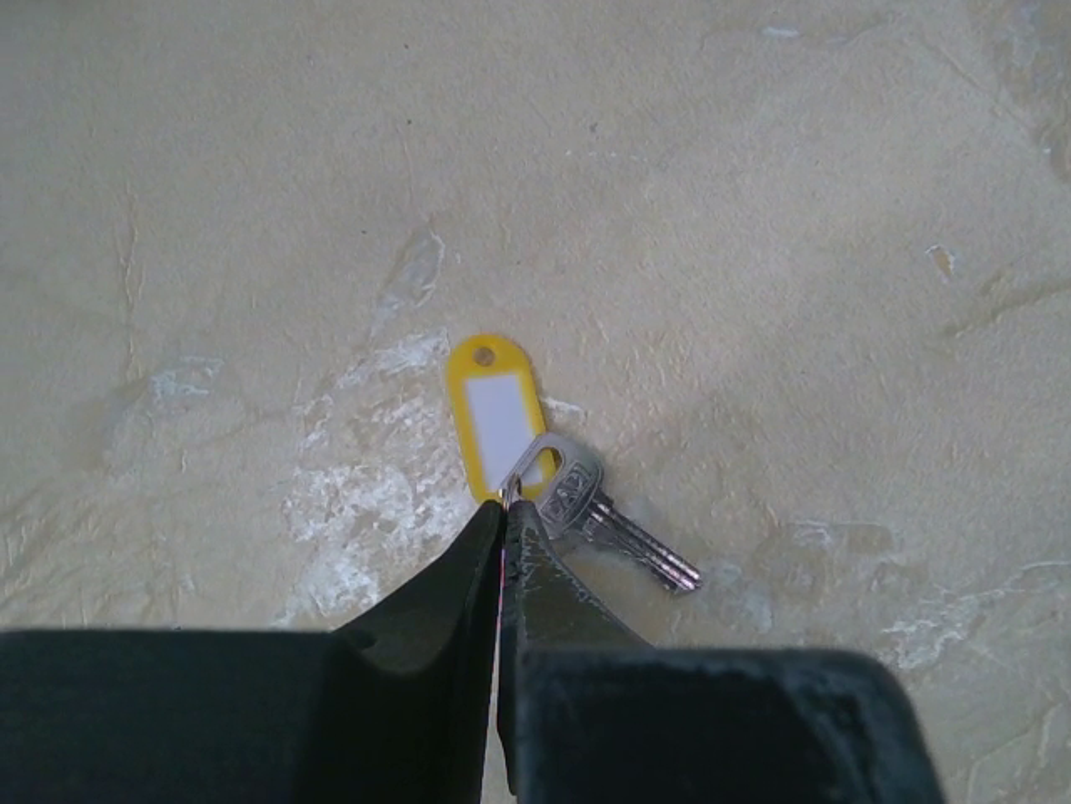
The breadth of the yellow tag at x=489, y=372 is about 2 centimetres.
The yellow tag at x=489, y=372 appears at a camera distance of 17 centimetres.
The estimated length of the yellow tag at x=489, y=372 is 4 centimetres.
